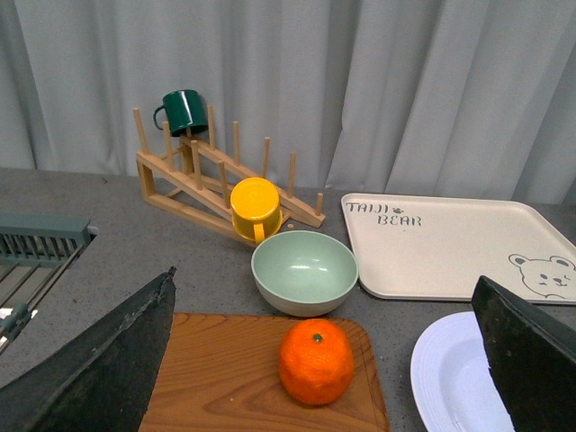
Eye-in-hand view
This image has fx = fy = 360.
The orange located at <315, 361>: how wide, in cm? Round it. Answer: Roughly 7 centimetres.
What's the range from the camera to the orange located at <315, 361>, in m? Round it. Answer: That's 0.32 metres.
